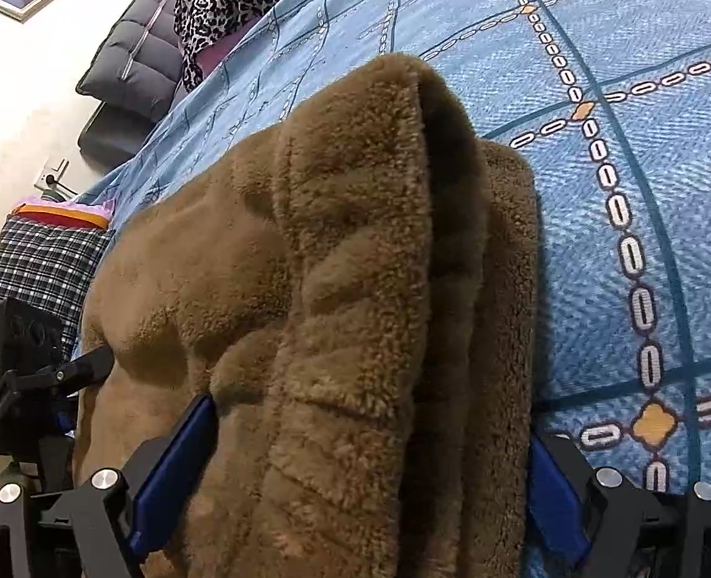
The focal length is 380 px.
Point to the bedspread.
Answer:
[694, 140]

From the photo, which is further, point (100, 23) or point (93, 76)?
point (100, 23)

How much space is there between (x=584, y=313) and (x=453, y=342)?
48 mm

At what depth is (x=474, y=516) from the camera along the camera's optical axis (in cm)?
7.4

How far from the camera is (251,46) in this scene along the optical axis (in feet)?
1.815

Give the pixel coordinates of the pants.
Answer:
[326, 264]

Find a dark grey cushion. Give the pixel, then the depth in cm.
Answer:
(134,55), 115.8 cm

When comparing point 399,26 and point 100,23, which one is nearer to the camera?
point 399,26

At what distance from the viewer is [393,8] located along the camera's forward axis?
1.014 feet

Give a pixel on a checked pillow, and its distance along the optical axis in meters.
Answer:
[36, 277], 0.647 meters

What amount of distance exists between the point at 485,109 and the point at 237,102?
1.558ft

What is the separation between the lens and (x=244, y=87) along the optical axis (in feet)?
1.753

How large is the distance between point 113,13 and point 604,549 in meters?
2.477

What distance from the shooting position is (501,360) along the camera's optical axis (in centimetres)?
8.8

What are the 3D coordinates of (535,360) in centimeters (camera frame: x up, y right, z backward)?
(-2.1, 5.3, -10.0)

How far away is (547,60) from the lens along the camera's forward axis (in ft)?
0.503

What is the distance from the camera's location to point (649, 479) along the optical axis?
0.210 feet

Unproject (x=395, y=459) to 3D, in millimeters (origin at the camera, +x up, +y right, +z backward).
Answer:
(-31, 7, -64)

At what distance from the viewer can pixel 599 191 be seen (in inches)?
4.12

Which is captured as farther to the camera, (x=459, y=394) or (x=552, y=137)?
(x=552, y=137)
